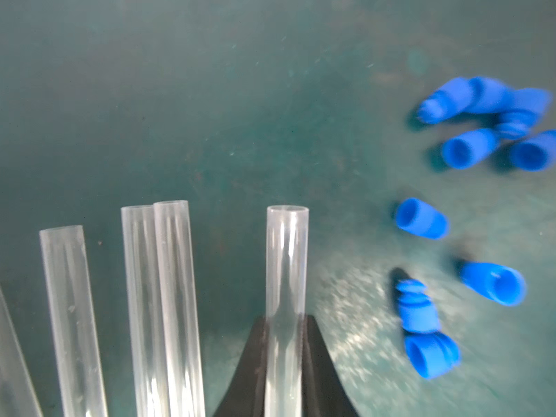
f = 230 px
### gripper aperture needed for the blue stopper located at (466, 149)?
Roughly 0.014 m.

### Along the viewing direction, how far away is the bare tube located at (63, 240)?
Roughly 0.113 m.

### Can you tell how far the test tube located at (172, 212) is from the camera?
Roughly 0.115 m.

